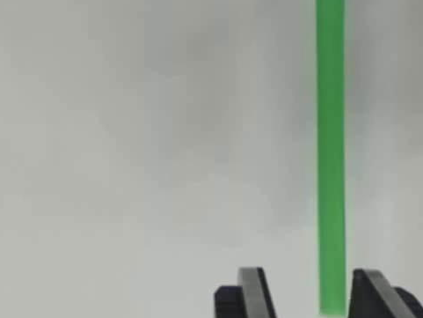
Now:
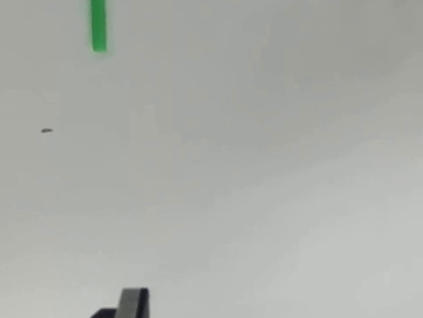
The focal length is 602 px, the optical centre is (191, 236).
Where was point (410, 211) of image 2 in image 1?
out of view
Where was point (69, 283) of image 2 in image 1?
out of view
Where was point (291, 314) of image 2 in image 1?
out of view
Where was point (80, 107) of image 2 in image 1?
out of view
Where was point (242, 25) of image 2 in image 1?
out of view
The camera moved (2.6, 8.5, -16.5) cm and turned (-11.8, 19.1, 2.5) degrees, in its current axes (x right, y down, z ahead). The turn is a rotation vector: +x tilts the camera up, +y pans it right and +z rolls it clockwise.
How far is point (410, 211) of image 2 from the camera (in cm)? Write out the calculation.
In image 1: out of view, so can't triangulate
Depth: about 43.7 cm
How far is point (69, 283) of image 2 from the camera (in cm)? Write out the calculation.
In image 1: out of view, so can't triangulate
Depth: about 46.3 cm
